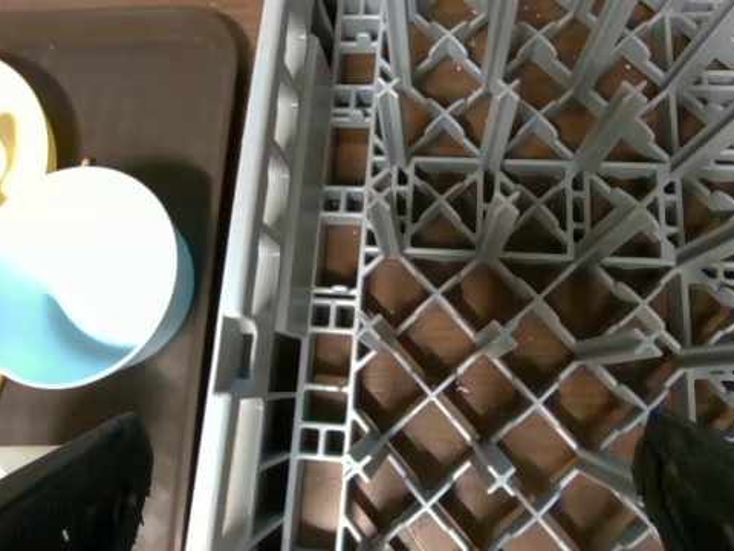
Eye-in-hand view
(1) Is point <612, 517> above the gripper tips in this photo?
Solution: no
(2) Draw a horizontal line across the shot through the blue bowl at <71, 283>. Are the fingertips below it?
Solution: yes
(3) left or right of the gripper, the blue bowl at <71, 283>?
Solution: left
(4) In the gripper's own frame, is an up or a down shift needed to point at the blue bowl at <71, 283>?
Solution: down
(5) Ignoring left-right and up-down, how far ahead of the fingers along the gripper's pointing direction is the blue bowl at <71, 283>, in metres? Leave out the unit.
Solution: 0.200
